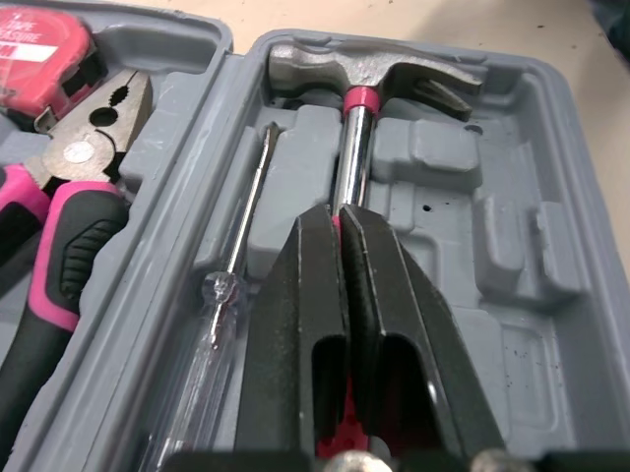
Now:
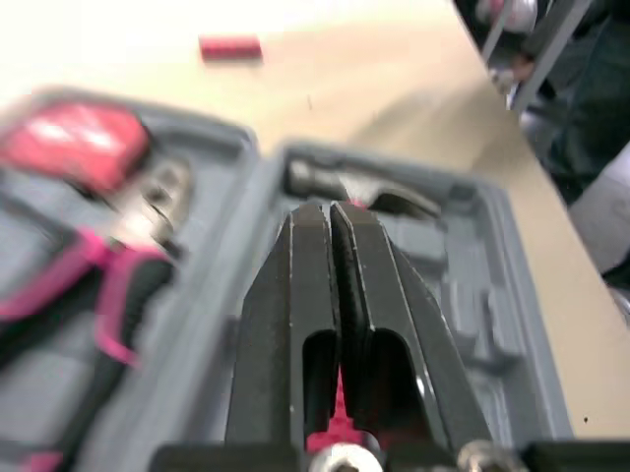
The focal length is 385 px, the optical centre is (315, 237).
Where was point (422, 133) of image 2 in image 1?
[450, 15]
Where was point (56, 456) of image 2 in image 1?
out of view
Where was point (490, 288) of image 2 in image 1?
[540, 205]
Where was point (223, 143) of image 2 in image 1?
[188, 40]
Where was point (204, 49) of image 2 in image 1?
out of view
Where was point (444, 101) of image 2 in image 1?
out of view
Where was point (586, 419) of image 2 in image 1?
out of view
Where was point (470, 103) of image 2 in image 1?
out of view
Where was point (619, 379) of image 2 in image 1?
out of view
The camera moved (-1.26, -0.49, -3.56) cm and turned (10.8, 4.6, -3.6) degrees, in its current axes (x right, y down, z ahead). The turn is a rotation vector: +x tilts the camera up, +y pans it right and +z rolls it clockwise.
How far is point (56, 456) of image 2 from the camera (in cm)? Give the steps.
Match in image 1: out of view, so can't triangulate
Depth ≈ 10.7 cm
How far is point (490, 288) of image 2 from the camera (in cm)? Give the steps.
Match in image 1: (540, 205)
Lens distortion: small
Corrected for the turn = (540, 205) rotated by (-10.8, -4.6, 3.6) degrees = (501, 290)
Disparity in x = 501 - 490 = 11 px
Pixels from centre = 501 - 315 = 186 px
Depth = (focal length × move right - pixels from centre × move ahead) / disparity = (385 × (-1.26) - 186 × (-3.56)) / 11 = (-485.1 - (-662.16)) / 11 = 177.06 / 11 = 16.1 cm
